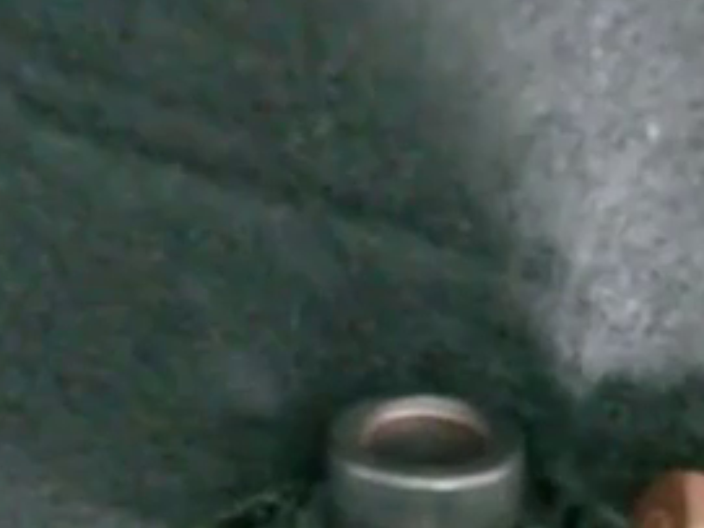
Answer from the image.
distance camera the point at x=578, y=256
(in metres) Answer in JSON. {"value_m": 0.127}
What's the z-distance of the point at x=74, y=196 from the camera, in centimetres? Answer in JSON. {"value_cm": 12.7}
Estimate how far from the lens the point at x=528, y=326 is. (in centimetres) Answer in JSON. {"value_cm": 13.1}
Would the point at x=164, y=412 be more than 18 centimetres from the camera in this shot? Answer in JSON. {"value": false}
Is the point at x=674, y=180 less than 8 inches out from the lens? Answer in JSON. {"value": true}
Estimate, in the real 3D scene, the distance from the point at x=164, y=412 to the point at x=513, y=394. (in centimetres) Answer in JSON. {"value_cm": 4.0}
